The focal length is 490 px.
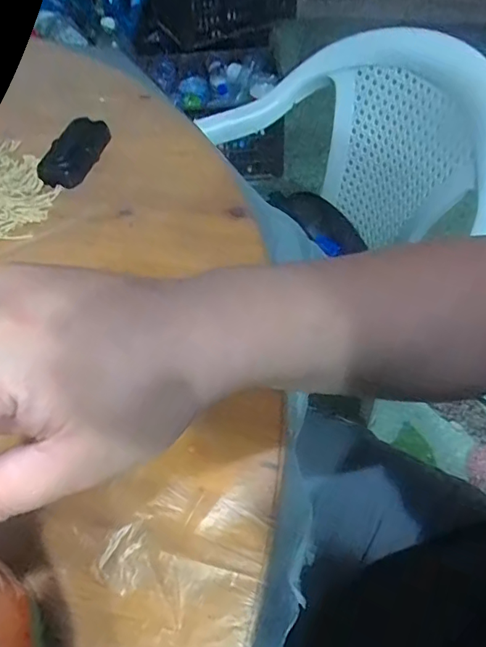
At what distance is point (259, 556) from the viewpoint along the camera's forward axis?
1.063 ft

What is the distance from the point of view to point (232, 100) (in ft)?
4.663

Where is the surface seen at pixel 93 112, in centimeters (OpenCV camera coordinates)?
(-18.5, -26.2, 60.8)

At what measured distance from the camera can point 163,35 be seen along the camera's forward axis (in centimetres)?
150.4

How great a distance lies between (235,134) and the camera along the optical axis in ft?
3.079

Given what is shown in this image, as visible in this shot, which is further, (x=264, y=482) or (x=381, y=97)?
(x=381, y=97)

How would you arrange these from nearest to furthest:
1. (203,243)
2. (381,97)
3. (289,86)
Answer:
(203,243), (381,97), (289,86)

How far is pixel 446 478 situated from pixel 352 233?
50.9 centimetres

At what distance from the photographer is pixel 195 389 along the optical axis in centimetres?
19.3

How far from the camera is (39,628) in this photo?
0.978ft

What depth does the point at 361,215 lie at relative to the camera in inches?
34.60

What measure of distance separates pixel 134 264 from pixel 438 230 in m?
0.527

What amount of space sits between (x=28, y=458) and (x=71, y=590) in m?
0.188

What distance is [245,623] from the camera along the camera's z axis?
0.991 ft

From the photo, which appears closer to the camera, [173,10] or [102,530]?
[102,530]

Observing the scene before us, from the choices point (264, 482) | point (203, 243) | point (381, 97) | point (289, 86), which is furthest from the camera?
point (289, 86)

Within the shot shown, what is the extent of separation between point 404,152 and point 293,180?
0.821 metres

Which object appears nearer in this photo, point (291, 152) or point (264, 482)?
point (264, 482)

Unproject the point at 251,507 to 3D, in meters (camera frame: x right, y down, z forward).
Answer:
(0.006, 0.127, 0.339)

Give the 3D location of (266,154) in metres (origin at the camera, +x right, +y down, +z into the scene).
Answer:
(0.073, -0.519, 1.511)

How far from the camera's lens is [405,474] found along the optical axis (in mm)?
498

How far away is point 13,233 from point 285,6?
53.81 inches

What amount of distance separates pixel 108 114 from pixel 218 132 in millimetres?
417
